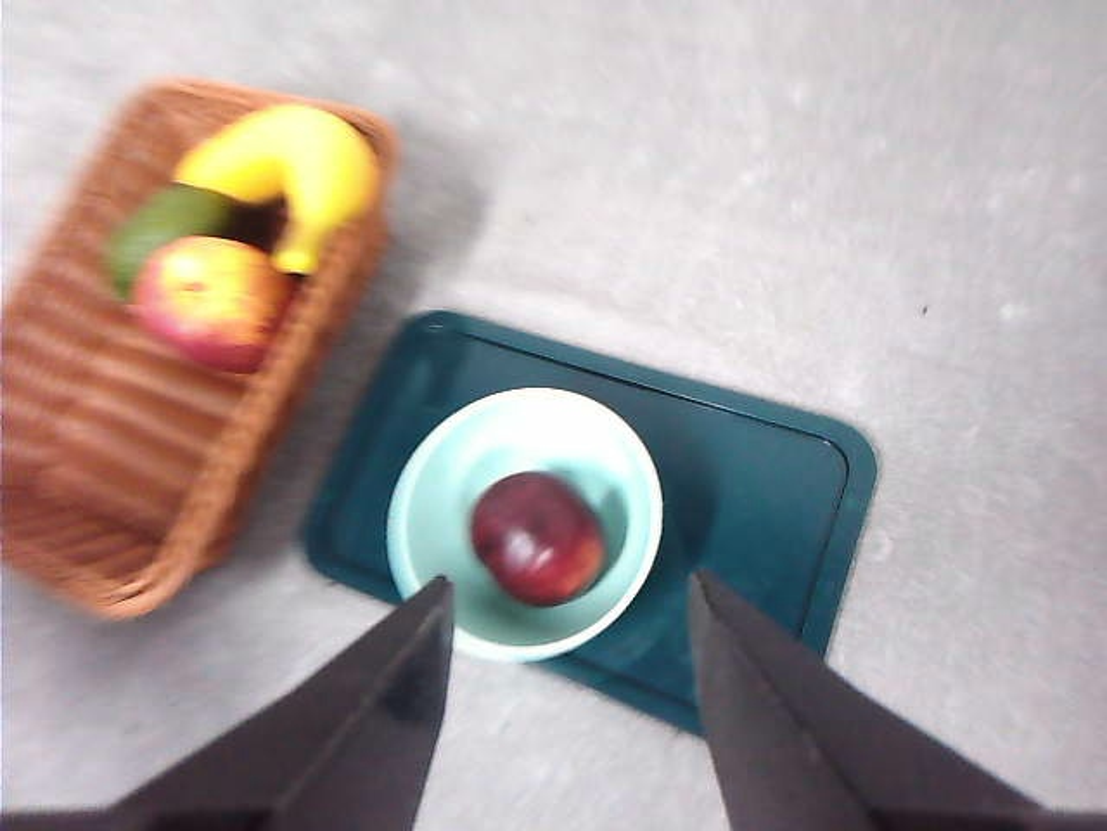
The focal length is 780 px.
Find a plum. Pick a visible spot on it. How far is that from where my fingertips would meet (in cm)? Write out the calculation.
Where the fingertips would meet: pixel (573, 600), depth: about 12.3 cm
Plum: pixel (538, 539), depth: about 33.3 cm
Ahead = object depth - fingertip depth = 33.3 - 12.3 = 21.0 cm
Right of the fingertips: about -1.3 cm
Down from the fingertips: about 2.4 cm
Straight-line distance = sqrt(ahead^2 + right^2 + down^2) = sqrt(21.0^2 + (-1.3)^2 + 2.4^2) = 21.2 cm
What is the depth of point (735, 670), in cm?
9.5
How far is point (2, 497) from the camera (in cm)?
43.7
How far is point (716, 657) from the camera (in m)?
0.10
